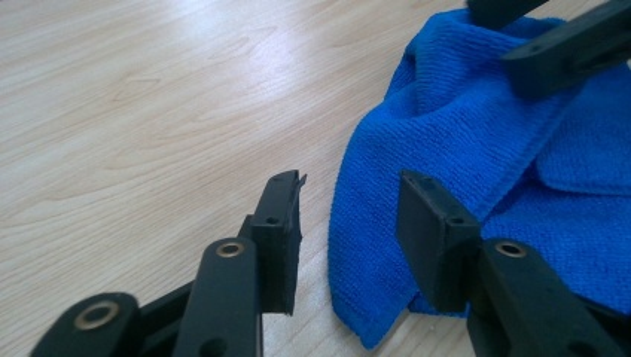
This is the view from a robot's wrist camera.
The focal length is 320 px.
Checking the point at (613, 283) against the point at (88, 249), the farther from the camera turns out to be the point at (88, 249).
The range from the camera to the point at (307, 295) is 14 cm.
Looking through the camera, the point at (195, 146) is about 18 cm away.
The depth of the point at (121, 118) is 20 cm.
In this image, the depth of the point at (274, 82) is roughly 22 cm.
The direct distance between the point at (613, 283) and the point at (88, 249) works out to 21 cm.
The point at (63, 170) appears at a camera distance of 17 cm.
